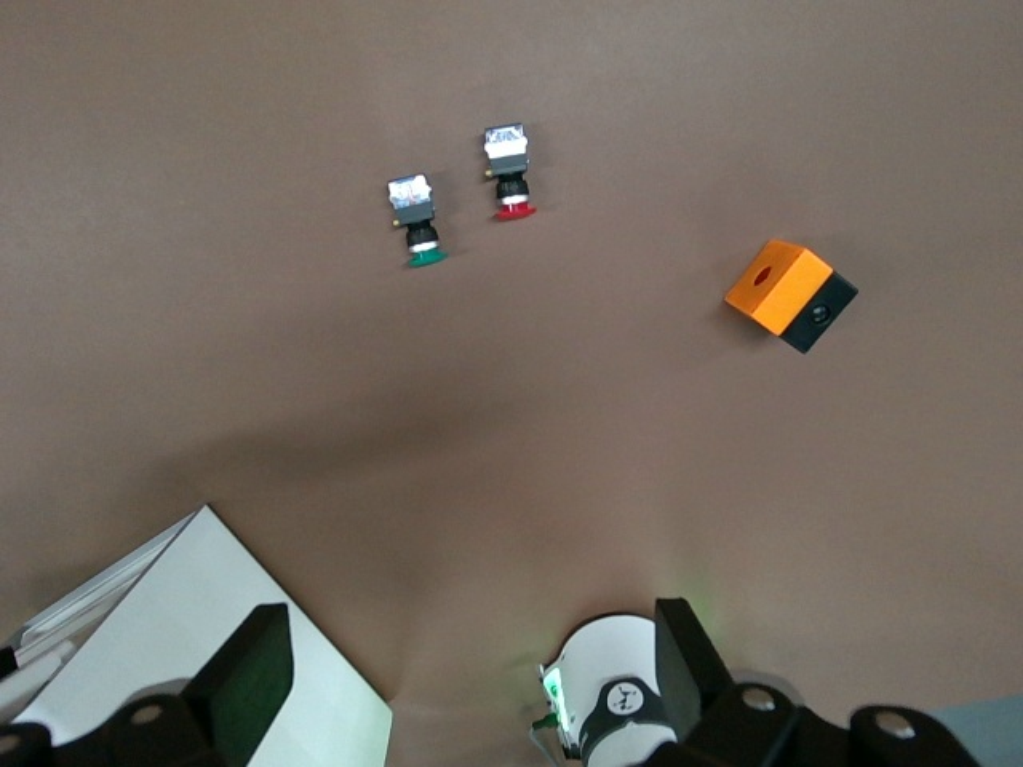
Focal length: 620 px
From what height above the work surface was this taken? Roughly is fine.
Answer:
The camera is at 0.60 m.
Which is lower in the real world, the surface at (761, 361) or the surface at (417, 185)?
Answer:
The surface at (761, 361) is lower.
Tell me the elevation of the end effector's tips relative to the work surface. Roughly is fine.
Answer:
The tips are 0.47 m up.
